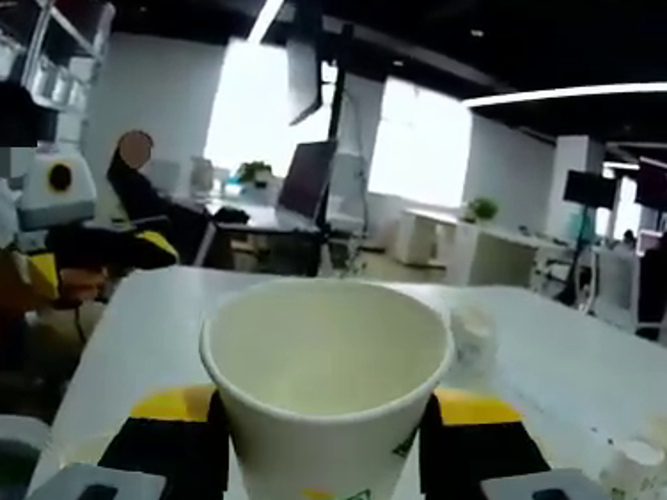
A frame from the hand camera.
The depth of the point at (103, 421) is 0.28 m.
The distance between the camera and the point at (196, 132) comes out to 4.49 m.
Of the point at (52, 105) and the point at (513, 270), nearest the camera position is the point at (52, 105).
Seen from the camera, the point at (550, 387) lies at a depth of 0.49 m.
In this image, the depth of the point at (494, 208) is roughly 4.36 m.
The distance between the lens and the point at (261, 231) is 0.89 m.
